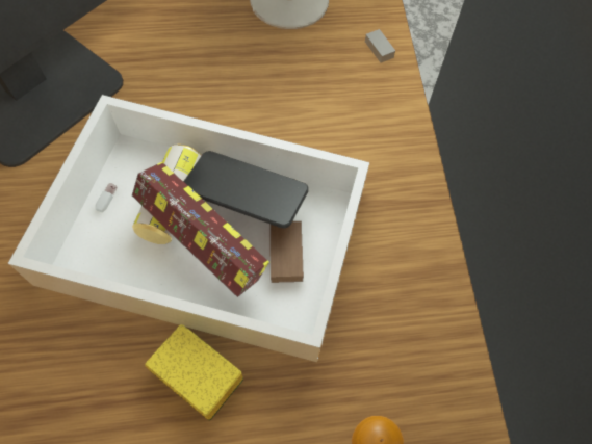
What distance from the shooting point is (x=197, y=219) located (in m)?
0.717

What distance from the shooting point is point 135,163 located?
857 mm

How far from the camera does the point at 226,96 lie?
91.7 centimetres

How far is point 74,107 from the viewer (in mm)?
890

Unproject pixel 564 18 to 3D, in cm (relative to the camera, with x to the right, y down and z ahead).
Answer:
(40.6, -30.9, 85.1)

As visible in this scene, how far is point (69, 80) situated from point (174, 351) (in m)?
0.472

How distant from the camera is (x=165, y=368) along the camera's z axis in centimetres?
69.2

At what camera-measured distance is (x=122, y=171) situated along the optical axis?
2.792ft

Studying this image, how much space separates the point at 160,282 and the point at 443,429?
1.328 ft

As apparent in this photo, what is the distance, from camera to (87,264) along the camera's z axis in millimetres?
787

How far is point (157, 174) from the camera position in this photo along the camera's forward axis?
0.739 meters

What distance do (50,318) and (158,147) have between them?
279 mm

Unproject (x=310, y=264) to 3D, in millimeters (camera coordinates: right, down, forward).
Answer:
(20, 58, 790)

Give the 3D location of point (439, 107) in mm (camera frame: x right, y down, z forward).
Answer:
(374, -298, 1487)

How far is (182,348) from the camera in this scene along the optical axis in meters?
0.703
